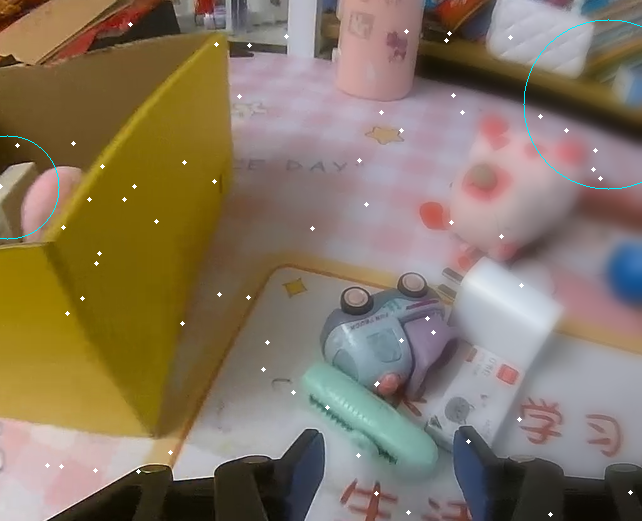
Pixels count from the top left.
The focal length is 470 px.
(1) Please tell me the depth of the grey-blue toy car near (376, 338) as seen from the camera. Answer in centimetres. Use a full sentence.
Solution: The grey-blue toy car near (376, 338) sits 20.1 cm from the camera.
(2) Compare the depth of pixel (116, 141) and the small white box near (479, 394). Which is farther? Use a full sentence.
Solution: When pixel (116, 141) and the small white box near (479, 394) are compared by camera distance, the farther is the small white box near (479, 394).
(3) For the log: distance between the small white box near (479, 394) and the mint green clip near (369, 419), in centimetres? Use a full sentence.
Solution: The distance of the small white box near (479, 394) from the mint green clip near (369, 419) is about 5.8 cm.
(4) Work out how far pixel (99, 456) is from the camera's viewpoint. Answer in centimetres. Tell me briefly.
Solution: The range from the camera to pixel (99, 456) is 19.4 cm.
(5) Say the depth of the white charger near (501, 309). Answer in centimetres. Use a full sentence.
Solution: The white charger near (501, 309) is at a depth of 21.4 cm.
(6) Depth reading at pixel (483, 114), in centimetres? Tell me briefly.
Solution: Along the camera's viewing axis, pixel (483, 114) is 48.0 cm out.
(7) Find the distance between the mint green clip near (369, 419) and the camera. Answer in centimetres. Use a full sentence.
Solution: The photo places the mint green clip near (369, 419) at a depth of 18.6 cm.
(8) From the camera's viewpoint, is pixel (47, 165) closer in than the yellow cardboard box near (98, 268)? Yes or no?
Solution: no
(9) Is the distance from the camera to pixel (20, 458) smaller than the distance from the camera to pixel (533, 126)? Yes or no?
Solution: yes
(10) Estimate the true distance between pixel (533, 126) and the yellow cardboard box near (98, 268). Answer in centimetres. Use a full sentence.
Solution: The direct distance between pixel (533, 126) and the yellow cardboard box near (98, 268) works out to 47.5 cm.
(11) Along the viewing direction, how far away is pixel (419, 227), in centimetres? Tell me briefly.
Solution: The photo places pixel (419, 227) at a depth of 32.2 cm.
